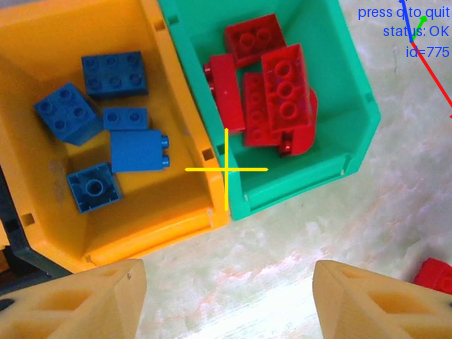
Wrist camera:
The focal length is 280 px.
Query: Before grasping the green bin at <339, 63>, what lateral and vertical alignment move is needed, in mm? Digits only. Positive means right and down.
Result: [+80, -41]
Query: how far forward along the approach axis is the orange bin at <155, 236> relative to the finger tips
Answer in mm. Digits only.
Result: 87
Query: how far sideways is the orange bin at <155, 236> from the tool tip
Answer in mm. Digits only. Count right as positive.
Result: -56
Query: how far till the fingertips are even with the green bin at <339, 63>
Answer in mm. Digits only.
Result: 149
